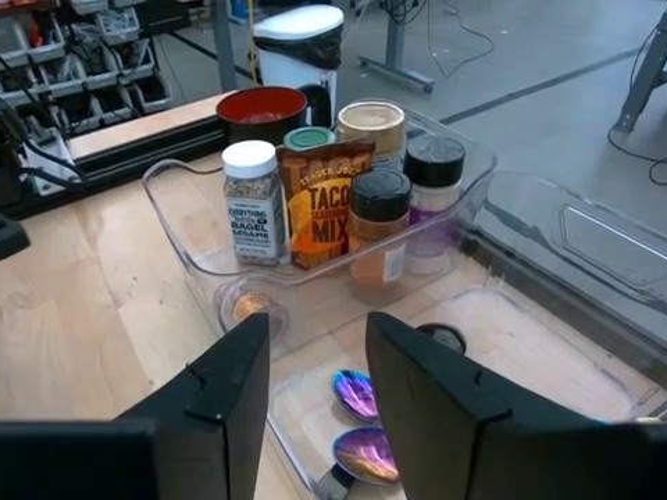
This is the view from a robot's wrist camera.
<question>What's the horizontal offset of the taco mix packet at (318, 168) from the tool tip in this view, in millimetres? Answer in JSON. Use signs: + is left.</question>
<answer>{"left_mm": -25}</answer>
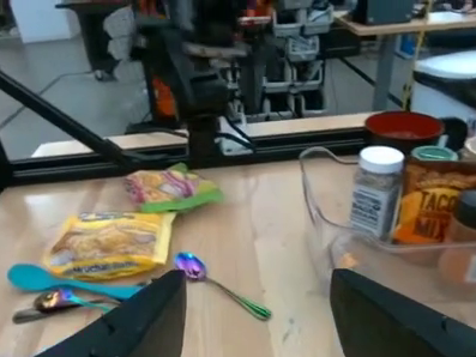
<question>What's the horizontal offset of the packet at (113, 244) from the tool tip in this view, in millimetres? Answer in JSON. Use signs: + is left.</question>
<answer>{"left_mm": 136}</answer>
